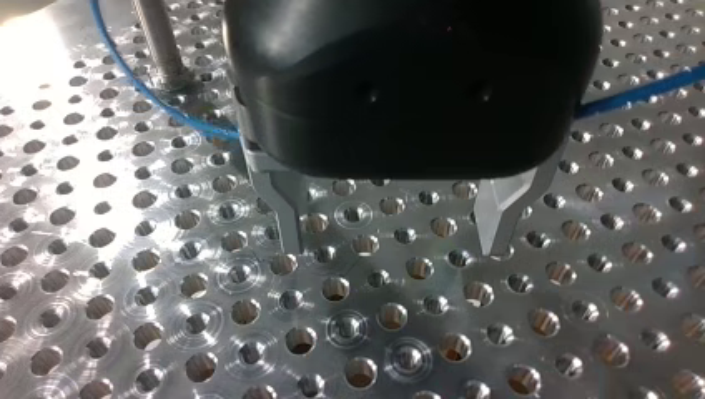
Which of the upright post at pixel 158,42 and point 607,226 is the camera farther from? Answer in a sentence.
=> Of the upright post at pixel 158,42 and point 607,226, the one farther from the camera is the upright post at pixel 158,42.
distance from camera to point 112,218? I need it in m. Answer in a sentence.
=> The photo places point 112,218 at a depth of 0.180 m.
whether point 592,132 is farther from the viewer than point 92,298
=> Yes.
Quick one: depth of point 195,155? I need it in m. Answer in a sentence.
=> From the lens, point 195,155 is about 0.201 m away.
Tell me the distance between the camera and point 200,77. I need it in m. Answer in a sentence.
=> The camera's distance to point 200,77 comes out to 0.235 m.
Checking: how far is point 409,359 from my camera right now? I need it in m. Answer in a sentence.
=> Point 409,359 appears at a camera distance of 0.145 m.
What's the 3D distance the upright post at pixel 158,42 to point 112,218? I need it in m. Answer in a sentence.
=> Between the upright post at pixel 158,42 and point 112,218, the distance is 0.079 m.
